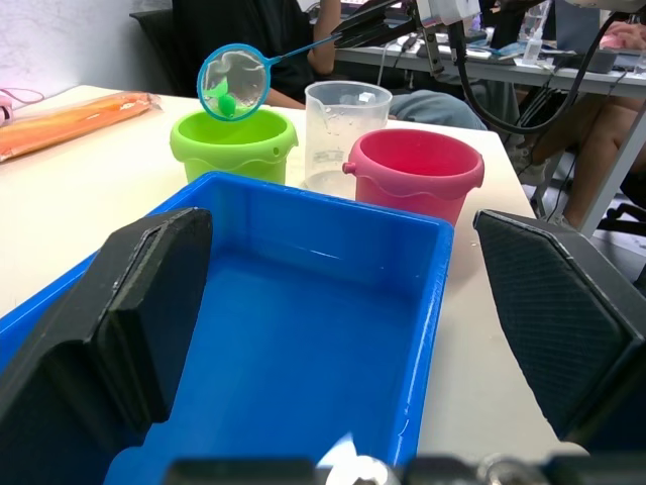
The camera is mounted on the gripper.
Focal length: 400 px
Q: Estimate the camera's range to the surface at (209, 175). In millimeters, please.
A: 318 mm
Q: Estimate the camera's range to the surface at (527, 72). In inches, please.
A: 38.9 in
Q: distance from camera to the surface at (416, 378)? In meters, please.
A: 0.176 m
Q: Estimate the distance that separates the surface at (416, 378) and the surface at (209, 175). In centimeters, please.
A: 22.4 cm
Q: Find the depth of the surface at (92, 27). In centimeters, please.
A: 81.9 cm
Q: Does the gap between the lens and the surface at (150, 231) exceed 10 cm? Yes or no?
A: no
